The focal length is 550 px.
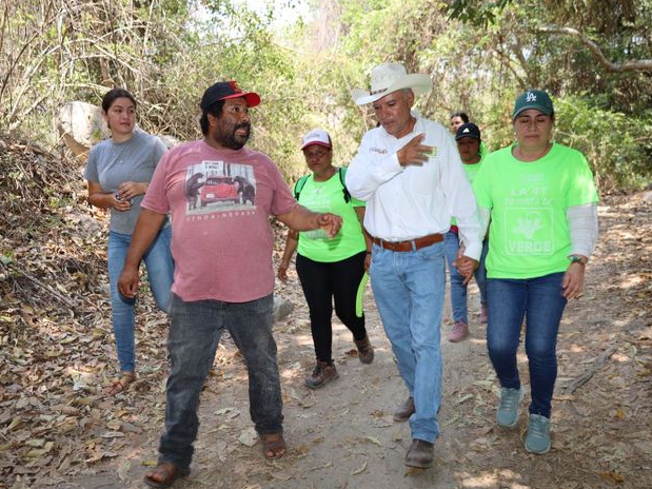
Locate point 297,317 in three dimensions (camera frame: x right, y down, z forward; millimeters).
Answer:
(-367, 932, 7032)

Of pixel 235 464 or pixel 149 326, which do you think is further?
pixel 149 326

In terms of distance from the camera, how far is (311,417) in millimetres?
4342

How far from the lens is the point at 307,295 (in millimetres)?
4776

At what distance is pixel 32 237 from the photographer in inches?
251

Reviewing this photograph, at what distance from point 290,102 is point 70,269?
21.7 ft

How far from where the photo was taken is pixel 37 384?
4464mm

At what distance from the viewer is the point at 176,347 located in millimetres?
3232

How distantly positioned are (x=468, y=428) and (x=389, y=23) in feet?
43.5

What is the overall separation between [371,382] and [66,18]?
7009 millimetres

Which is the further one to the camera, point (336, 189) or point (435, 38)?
point (435, 38)

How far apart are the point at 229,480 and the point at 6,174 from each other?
5.12 m

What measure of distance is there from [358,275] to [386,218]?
1206mm

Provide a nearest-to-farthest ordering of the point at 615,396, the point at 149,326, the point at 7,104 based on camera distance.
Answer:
the point at 615,396 → the point at 149,326 → the point at 7,104

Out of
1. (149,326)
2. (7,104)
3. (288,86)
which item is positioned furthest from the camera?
(288,86)

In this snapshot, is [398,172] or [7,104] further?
[7,104]

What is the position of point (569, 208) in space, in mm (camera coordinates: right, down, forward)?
(1457, -218, 3432)

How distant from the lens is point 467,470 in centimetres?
349

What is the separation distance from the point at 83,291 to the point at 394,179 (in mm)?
4165

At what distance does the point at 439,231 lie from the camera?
137 inches

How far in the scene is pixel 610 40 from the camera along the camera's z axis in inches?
609

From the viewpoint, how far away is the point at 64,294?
227 inches

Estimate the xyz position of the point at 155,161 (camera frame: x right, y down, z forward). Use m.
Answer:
(-1.37, -0.66, 4.38)
